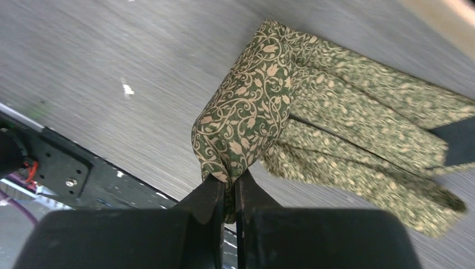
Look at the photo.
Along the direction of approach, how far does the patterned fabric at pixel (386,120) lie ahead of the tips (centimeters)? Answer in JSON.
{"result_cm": 6.9}
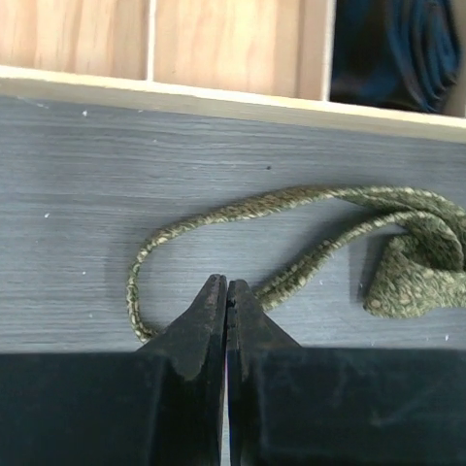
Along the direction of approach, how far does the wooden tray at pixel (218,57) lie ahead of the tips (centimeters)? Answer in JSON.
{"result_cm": 19.9}
